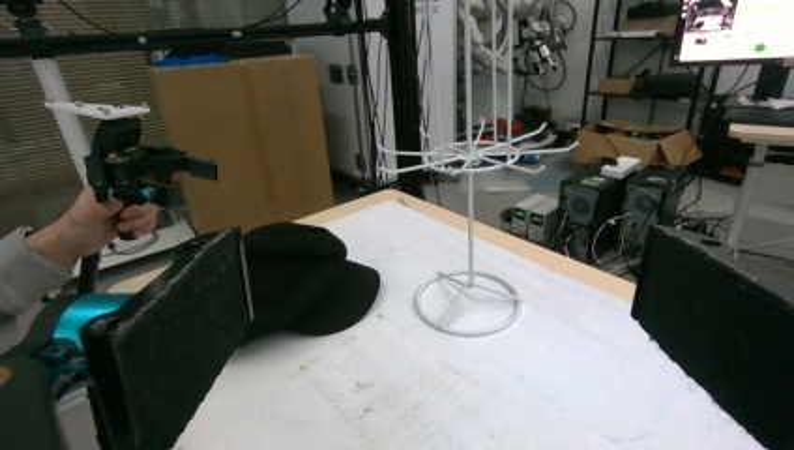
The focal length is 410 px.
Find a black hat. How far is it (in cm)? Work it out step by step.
Position in the image: (315, 289)
Edges: (311, 227), (311, 334)
Apparent size = 334 - 227 = 107 px
Physical size ≈ 13.6 cm
Depth = focal length · physical size / apparent size = 410 · 13.6 / 107 = 52.1 cm
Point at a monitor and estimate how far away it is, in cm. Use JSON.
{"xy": [735, 32], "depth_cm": 135.0}
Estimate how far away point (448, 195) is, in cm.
279.4
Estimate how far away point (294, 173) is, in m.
2.292
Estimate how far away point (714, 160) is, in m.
2.702
